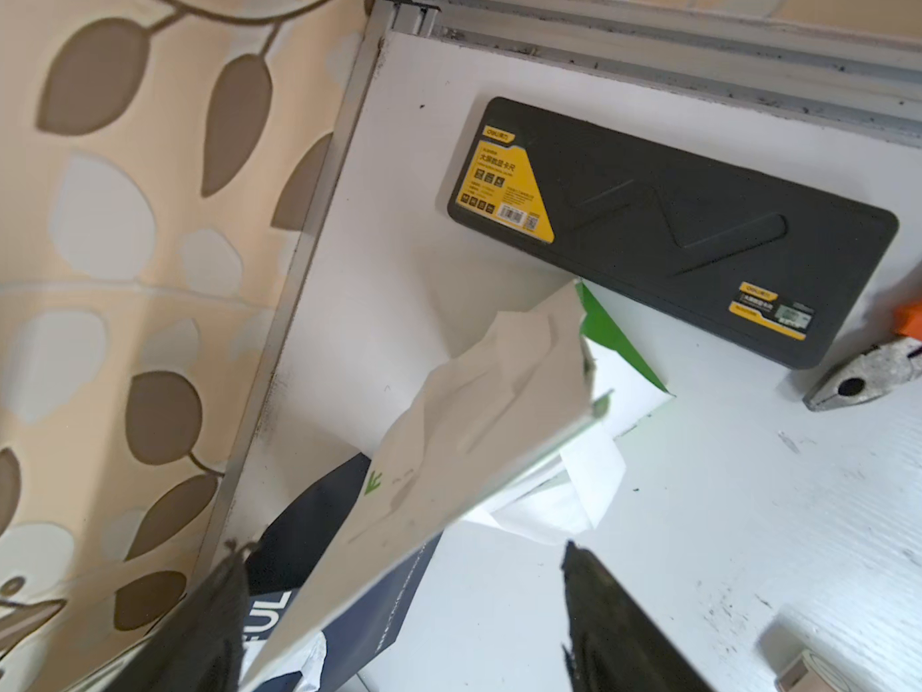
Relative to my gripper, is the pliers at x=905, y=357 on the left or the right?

right

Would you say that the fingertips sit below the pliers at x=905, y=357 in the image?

yes

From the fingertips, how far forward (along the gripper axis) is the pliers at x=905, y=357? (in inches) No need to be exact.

6 in

